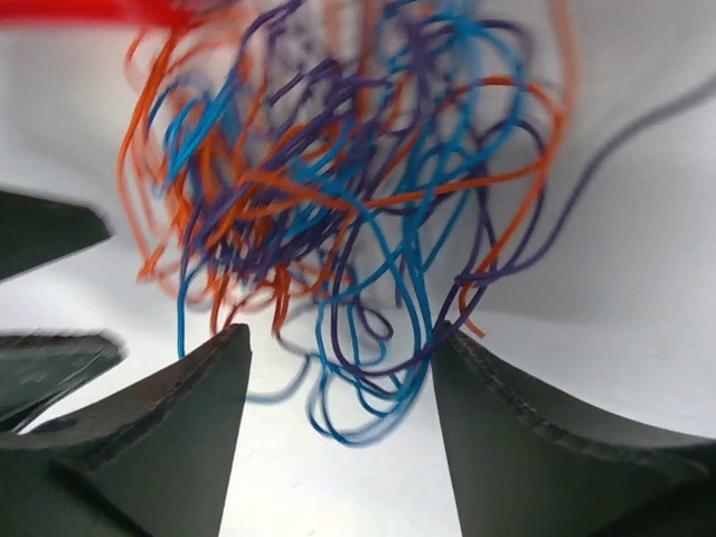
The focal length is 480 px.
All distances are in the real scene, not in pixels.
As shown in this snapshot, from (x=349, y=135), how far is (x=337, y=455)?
13.5 cm

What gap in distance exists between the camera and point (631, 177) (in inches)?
4.82

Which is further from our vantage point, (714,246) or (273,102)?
(273,102)

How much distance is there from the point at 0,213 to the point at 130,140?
2.22 inches

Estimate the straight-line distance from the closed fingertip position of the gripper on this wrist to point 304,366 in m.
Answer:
0.056

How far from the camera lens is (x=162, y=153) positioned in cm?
18.8

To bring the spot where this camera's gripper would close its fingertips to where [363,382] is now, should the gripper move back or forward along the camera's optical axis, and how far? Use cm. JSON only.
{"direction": "forward", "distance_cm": 3.6}

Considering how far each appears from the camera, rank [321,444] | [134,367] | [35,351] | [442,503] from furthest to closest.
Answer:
1. [134,367]
2. [321,444]
3. [442,503]
4. [35,351]

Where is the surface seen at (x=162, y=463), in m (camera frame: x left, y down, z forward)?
(0.031, 0.031, 0.075)

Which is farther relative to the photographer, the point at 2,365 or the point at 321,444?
the point at 321,444

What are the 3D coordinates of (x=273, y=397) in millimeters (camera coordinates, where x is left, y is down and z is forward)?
(39, 57, 214)

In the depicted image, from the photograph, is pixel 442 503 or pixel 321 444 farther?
pixel 321 444

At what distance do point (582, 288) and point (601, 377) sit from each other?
29 millimetres

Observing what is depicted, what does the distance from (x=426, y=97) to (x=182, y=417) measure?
0.342ft

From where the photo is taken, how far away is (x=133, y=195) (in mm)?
209

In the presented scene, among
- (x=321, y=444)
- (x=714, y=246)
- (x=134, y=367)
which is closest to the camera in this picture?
(x=714, y=246)

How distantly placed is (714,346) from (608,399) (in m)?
0.032

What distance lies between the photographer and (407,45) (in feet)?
0.441

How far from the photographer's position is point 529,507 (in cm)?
7.1

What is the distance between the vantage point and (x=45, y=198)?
0.618ft

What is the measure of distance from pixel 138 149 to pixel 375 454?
0.160m

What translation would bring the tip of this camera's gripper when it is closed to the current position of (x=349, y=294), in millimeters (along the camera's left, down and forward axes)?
(-4, -8, 23)

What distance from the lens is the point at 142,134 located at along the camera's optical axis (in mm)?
193

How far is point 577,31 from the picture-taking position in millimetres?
117

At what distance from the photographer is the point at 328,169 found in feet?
0.502

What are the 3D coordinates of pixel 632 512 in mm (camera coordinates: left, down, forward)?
(-29, 26, 52)

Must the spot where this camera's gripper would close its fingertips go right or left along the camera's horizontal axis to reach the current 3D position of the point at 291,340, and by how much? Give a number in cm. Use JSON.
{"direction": "left", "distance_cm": 2.1}
